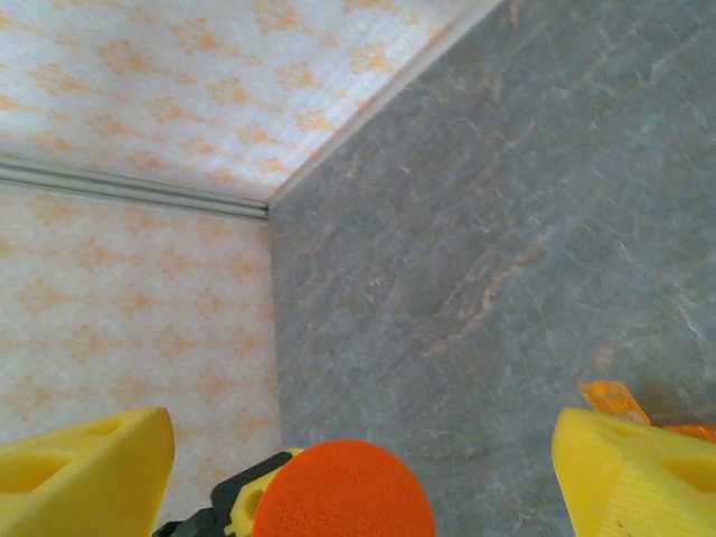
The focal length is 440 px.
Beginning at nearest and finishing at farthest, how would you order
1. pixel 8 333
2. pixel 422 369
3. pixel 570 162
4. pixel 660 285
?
pixel 660 285 → pixel 570 162 → pixel 422 369 → pixel 8 333

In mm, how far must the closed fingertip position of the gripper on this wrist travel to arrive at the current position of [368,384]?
459

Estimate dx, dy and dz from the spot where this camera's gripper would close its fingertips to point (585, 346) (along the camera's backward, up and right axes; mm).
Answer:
(-235, -26, 168)

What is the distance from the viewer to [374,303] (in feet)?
1.783

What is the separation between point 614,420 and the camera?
83mm

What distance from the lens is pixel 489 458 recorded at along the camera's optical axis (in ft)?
1.276

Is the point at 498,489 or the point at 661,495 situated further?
the point at 498,489

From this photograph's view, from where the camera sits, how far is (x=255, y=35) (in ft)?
1.592

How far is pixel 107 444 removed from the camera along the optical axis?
7.2cm

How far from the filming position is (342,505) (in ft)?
0.396

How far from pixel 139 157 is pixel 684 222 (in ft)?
2.322

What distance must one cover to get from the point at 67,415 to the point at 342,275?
17.45 inches

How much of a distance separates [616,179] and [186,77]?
490 mm

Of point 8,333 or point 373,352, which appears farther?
point 8,333

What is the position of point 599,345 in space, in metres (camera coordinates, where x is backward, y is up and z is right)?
(-0.320, -0.059, 0.174)

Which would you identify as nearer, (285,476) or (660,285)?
(285,476)

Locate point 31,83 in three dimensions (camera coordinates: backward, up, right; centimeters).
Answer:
(-52.1, 21.8, -39.8)

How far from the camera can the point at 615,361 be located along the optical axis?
31.0 centimetres

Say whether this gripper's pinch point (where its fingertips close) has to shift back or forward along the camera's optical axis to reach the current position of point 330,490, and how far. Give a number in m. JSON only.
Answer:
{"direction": "forward", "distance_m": 0.030}

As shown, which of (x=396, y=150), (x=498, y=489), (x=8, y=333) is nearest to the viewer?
(x=498, y=489)

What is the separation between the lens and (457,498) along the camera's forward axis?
1.359 feet

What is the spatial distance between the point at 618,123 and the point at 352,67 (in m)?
0.334

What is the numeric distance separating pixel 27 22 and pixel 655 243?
60.9cm

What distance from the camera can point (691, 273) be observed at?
0.911 ft

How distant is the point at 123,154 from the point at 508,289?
24.15 inches

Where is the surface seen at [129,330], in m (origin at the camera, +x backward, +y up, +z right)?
(-0.698, -0.106, -0.375)

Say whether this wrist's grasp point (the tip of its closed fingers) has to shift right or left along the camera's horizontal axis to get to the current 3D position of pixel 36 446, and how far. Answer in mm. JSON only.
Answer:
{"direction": "left", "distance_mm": 54}
